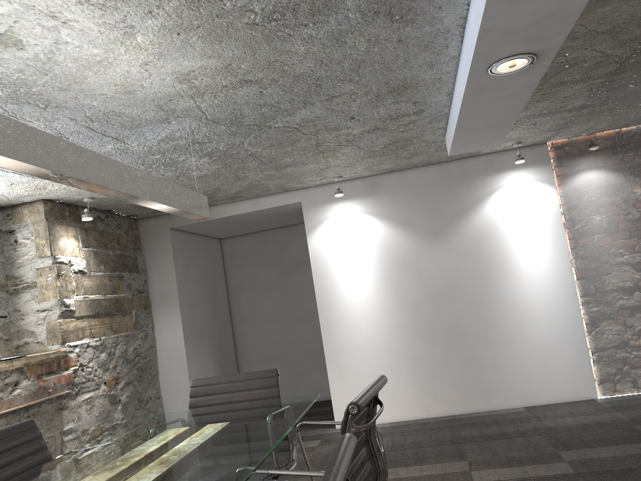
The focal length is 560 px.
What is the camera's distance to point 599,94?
11.0ft

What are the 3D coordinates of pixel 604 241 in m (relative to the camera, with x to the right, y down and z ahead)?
(1.91, 0.01, 3.73)

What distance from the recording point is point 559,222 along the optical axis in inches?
183

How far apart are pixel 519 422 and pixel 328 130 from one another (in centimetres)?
261

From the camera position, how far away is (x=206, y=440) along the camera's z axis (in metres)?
2.01

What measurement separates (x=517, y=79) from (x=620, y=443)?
7.63ft

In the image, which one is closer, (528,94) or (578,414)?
(528,94)

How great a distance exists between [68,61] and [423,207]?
338 cm

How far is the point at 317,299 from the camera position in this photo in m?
4.96

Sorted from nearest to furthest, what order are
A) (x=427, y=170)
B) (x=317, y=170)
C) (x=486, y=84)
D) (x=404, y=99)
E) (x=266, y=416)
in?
(x=266, y=416), (x=486, y=84), (x=404, y=99), (x=317, y=170), (x=427, y=170)

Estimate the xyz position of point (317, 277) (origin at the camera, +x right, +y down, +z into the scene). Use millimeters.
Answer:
(-25, 328, 4977)

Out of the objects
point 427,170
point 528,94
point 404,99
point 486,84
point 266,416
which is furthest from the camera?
point 427,170

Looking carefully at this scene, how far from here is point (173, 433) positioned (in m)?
2.23

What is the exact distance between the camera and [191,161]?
11.9 feet

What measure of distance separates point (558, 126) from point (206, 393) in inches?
127

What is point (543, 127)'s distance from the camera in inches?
164

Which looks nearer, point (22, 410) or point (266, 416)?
point (266, 416)

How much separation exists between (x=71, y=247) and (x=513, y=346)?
361 cm

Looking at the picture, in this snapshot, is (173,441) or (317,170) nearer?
(173,441)

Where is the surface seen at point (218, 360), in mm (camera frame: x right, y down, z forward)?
(-1083, 1276, 5909)

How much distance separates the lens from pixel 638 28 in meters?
2.56

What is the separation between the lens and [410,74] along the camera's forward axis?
2685 mm

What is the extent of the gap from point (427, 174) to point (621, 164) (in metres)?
1.85
